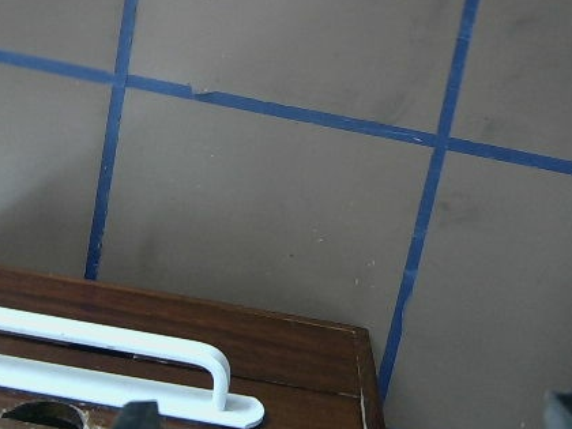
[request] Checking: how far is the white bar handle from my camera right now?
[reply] That's 33.5cm.
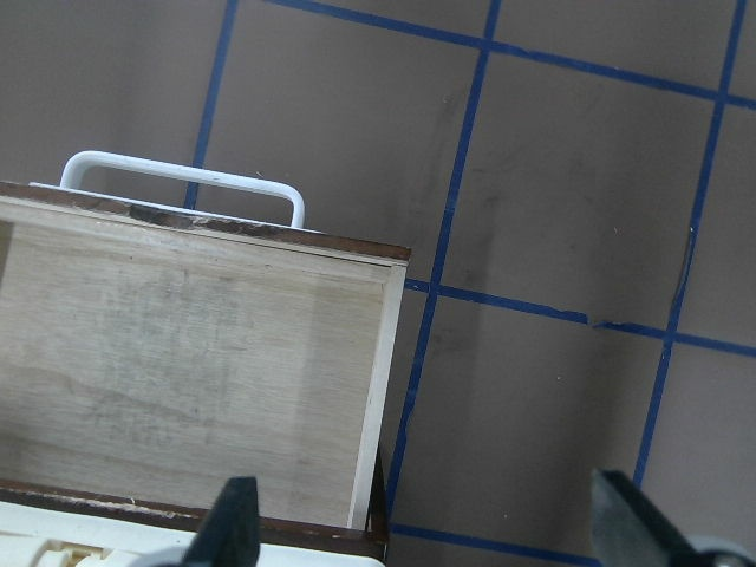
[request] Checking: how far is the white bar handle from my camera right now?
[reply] That's 37.6cm.
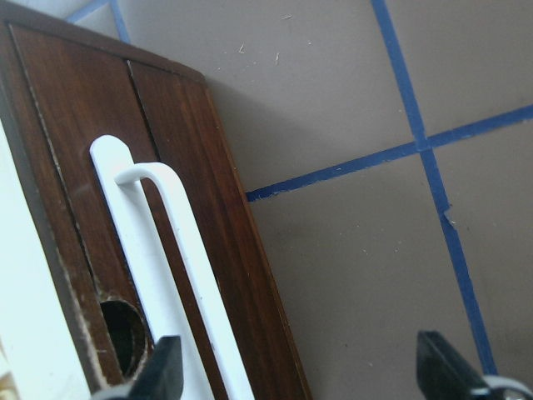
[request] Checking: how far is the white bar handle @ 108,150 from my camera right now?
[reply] That's 20.7cm.
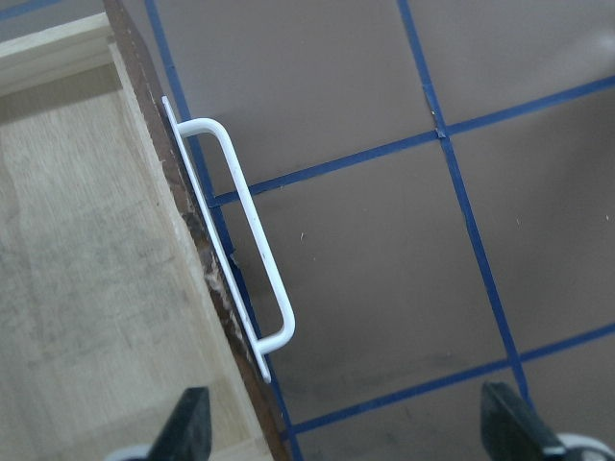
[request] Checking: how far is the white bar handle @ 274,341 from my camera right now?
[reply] That's 30.0cm.
